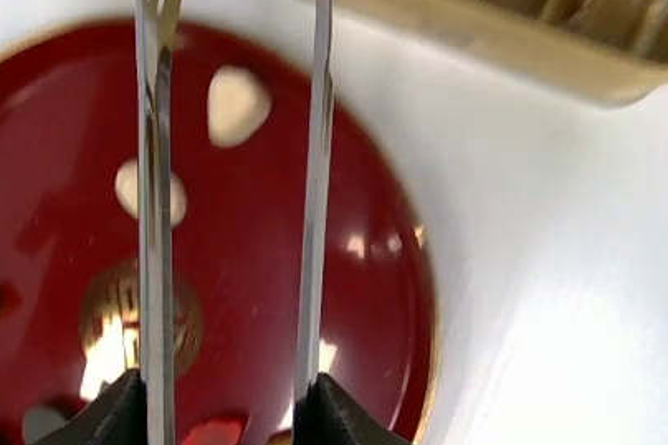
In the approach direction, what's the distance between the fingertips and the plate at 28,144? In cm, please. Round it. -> 21 cm
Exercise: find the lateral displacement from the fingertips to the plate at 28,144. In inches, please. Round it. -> 4 in left
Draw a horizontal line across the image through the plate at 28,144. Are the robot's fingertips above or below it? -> below
